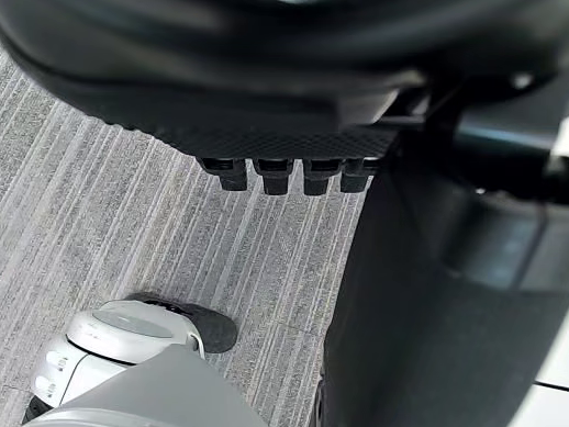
depth order point (545,402) vs point (447,40) - farther - Point (545,402).
straight-line distance point (7,57) to point (447,40) - 77 centimetres.
point (264,126) observed depth - 6 centimetres.
sensor-to-point (245,273) distance - 58 centimetres.
spatial distance point (245,273) to point (151,295) - 16 centimetres.
true distance point (545,402) to point (264,126) - 34 centimetres.
point (151,295) observed depth - 54 centimetres.
point (7,57) observed depth - 59 centimetres.
